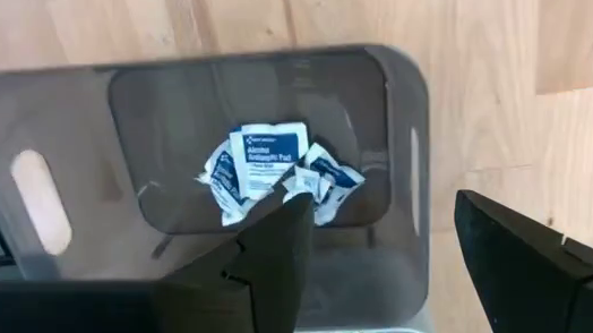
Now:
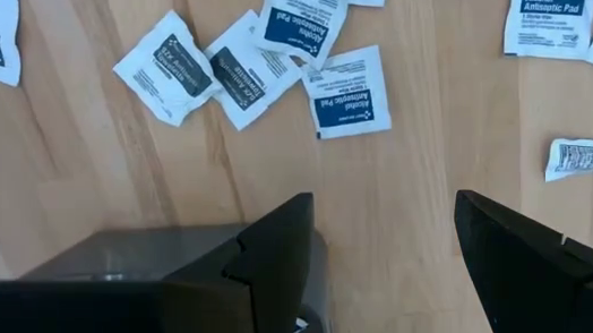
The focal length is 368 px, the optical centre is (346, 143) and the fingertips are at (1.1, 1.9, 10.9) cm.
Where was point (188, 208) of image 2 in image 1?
[230, 33]
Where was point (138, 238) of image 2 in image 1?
[171, 78]
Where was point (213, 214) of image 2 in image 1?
[260, 39]
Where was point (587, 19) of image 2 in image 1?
out of view
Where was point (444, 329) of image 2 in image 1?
[517, 189]
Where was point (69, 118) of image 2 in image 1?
out of view
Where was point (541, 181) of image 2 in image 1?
out of view
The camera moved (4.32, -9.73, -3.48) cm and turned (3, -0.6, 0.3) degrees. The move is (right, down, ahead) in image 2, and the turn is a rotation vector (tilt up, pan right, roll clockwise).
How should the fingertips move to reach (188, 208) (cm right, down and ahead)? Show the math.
Match in image 1: (230, 33)
Lens distortion: small
Without the rotation = (230, 33) rotated by (-3, 0.6, -0.3) degrees = (235, 55)
Disparity in y = 55 - 208 = -153 px
Pixels from centre = 55 - 143 = -88 px
Depth = (focal length * move down - pixels from centre * move ahead) / disparity = (368 * (-9.73) - (-88) * (-3.48)) / (-153) = (-3580.64 - 306.24) / (-153) = -3886.88 / (-153) = 25.4 cm
Right of the camera = (x - centre x) * depth / focal length = (188 - 346) * 25.4 / 368 = -10.9 cm
Down from the camera = (y - centre y) * depth / focal length = (208 - 143) * 25.4 / 368 = 4.5 cm
From the fingertips = (right, down, depth) - fingertips = (-10.9, 4.5, 25.4) - (1.1, 1.9, 10.9) = (-12.0, 2.6, 14.5) cm
Between the fingers? no
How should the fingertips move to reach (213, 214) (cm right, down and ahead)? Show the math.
Match in image 1: (260, 39)
Lens distortion: small
Without the rotation = (260, 39) rotated by (-3, 0.6, -0.3) degrees = (265, 60)
Disparity in y = 60 - 214 = -154 px
Pixels from centre = 60 - 143 = -83 px
Depth = (focal length * move down - pixels from centre * move ahead) / disparity = (368 * (-9.73) - (-83) * (-3.48)) / (-154) = (-3580.64 - 288.84) / (-154) = -3869.48 / (-154) = 25.1 cm
Right of the camera = (x - centre x) * depth / focal length = (213 - 346) * 25.1 / 368 = -9.1 cm
Down from the camera = (y - centre y) * depth / focal length = (214 - 143) * 25.1 / 368 = 4.8 cm
From the fingertips = (right, down, depth) - fingertips = (-9.1, 4.8, 25.1) - (1.1, 1.9, 10.9) = (-10.2, 2.9, 14.2) cm
Between the fingers? no
